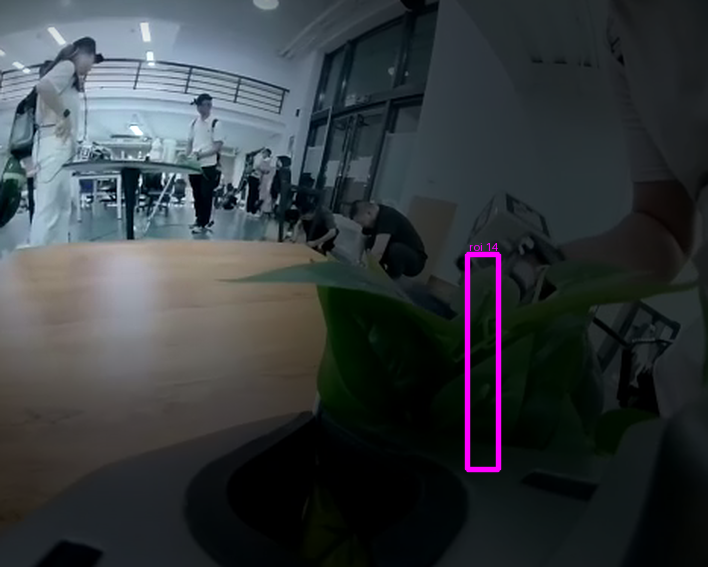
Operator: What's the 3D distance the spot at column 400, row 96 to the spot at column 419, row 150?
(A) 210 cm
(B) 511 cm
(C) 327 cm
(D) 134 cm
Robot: (D)
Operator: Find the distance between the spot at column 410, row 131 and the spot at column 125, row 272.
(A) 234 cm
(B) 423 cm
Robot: (B)
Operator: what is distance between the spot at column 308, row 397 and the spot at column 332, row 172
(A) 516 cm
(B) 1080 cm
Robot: (A)
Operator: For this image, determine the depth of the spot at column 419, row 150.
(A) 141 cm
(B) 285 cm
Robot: (B)
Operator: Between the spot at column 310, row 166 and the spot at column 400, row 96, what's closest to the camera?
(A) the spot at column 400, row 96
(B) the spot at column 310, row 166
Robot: (A)
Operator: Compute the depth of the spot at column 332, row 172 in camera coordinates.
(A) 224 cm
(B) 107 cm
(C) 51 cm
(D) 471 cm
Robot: (D)
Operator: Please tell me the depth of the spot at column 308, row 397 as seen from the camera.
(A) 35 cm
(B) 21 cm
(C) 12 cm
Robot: (B)
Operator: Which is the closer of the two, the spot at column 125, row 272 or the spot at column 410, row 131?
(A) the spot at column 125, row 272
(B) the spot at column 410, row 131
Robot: (A)
